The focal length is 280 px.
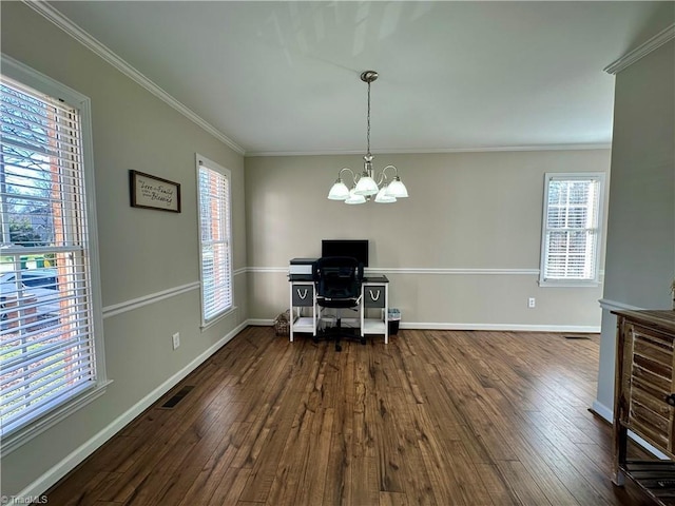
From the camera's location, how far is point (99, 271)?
1.78 m

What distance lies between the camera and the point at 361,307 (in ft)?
11.8

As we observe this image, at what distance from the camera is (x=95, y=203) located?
69.0 inches

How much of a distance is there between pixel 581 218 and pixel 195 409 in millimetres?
4959

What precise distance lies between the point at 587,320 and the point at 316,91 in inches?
177

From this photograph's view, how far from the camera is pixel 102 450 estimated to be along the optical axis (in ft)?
5.71

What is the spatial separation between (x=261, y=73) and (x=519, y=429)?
3103 millimetres

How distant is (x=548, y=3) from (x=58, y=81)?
103 inches

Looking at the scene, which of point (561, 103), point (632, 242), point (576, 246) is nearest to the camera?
point (632, 242)

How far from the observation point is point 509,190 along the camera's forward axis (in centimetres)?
380

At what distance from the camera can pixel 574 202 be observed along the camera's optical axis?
3766 millimetres

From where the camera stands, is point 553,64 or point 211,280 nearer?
point 553,64

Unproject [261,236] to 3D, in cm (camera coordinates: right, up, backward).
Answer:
(-112, 24, -411)

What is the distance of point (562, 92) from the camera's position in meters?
2.32

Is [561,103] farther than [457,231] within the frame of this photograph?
No

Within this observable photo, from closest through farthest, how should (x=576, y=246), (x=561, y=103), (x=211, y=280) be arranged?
1. (x=561, y=103)
2. (x=211, y=280)
3. (x=576, y=246)

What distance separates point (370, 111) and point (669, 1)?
1.84 metres

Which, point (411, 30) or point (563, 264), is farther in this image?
point (563, 264)

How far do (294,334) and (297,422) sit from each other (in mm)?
1828

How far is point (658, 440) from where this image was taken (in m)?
1.28

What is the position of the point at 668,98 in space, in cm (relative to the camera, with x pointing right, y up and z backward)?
(197, 92, -167)

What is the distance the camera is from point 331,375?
8.82ft

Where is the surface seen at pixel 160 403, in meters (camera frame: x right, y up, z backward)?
(-1.42, -1.21, -2.25)
